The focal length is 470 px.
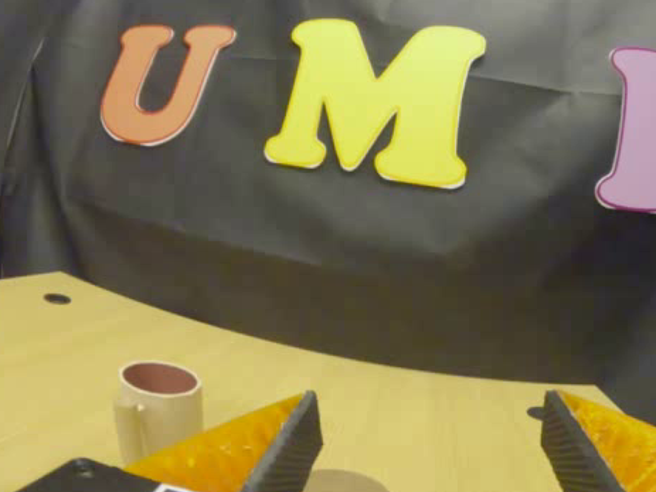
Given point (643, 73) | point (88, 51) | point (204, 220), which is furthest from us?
point (88, 51)

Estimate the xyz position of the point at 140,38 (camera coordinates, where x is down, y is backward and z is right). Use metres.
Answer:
(-0.527, -0.918, -0.484)

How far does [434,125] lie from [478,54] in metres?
0.168

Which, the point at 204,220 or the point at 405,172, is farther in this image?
the point at 204,220

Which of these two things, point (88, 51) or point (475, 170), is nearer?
point (475, 170)

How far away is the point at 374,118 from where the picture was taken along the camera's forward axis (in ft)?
2.445

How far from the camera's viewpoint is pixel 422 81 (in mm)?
716

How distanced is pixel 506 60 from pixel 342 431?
0.697 metres

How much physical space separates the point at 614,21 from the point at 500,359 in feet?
2.353

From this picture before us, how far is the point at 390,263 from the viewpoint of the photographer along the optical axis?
73.3 centimetres

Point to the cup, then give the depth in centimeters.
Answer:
[157,407], 34.3 centimeters

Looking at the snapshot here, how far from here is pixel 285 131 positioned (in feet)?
2.631

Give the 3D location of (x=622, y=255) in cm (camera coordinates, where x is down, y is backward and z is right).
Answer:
(3.0, -61.5, 46.6)

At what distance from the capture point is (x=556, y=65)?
63.5 cm

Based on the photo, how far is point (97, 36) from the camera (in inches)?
37.04

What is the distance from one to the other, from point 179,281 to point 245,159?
0.971 ft

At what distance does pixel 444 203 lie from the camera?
70.4 centimetres

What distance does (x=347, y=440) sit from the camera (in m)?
0.494
